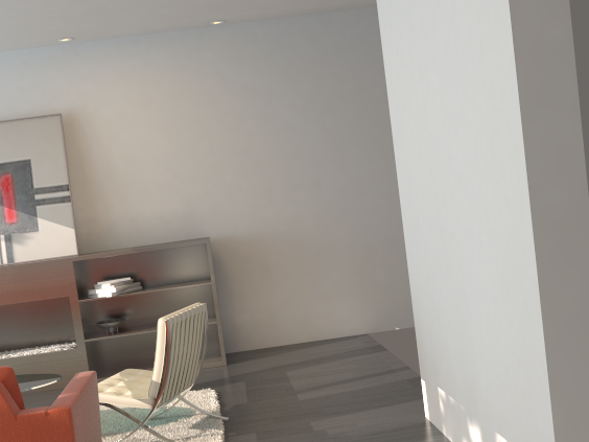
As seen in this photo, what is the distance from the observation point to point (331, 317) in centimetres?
913

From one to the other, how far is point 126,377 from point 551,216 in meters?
3.54

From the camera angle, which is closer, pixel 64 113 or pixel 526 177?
pixel 526 177

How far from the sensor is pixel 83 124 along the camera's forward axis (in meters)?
8.87

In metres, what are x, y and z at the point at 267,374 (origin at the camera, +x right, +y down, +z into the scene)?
(-0.22, 1.28, 7.68)

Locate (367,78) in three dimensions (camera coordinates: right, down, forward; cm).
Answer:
(70, -137, 913)

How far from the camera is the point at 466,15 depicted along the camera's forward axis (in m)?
3.90

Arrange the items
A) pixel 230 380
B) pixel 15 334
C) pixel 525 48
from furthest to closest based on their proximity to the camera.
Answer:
pixel 15 334 → pixel 230 380 → pixel 525 48

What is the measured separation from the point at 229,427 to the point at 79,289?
294 cm

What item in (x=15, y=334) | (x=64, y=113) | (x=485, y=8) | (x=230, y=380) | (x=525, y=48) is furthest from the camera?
(x=64, y=113)

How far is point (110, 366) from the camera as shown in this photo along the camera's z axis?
8777 mm

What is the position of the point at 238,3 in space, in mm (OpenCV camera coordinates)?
(-486, -1868, 8126)

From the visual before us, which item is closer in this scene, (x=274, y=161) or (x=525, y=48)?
(x=525, y=48)

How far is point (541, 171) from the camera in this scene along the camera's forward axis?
341 cm

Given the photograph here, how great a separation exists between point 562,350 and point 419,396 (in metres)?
2.90

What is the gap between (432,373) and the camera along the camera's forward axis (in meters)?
5.33

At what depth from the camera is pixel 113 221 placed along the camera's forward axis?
8.92m

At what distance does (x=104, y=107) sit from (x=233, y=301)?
2.24m

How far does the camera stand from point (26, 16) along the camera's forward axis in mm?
7473

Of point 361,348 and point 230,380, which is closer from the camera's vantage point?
point 230,380

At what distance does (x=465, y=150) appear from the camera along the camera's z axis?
414 centimetres

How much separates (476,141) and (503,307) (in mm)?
708

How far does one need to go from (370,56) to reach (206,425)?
14.7ft
